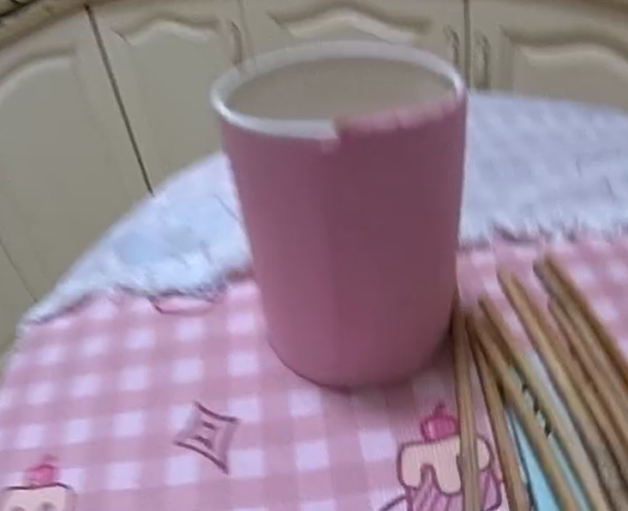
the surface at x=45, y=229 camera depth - 107 centimeters
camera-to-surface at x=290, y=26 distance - 88 centimeters
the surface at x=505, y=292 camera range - 23 centimeters
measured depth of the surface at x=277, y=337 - 21 centimeters
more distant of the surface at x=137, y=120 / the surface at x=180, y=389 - The surface at x=137, y=120
